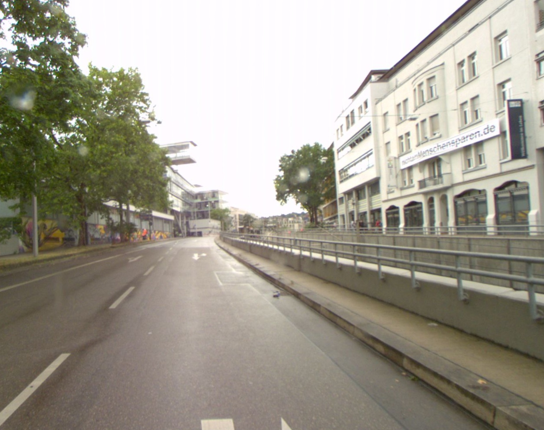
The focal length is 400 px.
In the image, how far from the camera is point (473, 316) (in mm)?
5039

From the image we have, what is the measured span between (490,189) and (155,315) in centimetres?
3246

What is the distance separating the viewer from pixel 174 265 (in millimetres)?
17714

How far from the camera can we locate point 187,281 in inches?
491

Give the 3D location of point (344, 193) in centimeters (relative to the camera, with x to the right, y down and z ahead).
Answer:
(1004, -316, 6508)

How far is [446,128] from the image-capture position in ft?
126

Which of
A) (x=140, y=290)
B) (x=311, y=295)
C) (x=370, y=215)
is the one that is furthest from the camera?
(x=370, y=215)

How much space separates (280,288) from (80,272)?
32.7ft

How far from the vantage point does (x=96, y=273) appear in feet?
49.7

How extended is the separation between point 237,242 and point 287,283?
1791 cm

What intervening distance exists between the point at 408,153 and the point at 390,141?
418 centimetres

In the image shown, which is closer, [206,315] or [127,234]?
[206,315]

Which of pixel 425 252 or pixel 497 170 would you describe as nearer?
pixel 425 252

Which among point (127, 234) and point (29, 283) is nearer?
point (29, 283)

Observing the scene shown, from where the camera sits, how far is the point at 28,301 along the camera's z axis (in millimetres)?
9192

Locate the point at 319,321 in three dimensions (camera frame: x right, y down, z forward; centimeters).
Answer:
(72, 183, 701)

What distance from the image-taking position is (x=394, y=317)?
270 inches

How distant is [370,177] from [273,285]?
43.5 meters

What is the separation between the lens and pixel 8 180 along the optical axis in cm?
1917

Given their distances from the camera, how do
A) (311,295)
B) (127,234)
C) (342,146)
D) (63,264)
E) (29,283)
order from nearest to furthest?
(311,295), (29,283), (63,264), (127,234), (342,146)

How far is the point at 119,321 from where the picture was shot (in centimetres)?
703

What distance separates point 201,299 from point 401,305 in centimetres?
456

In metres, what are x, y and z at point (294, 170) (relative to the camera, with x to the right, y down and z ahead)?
(3.27, -8.61, 81.35)
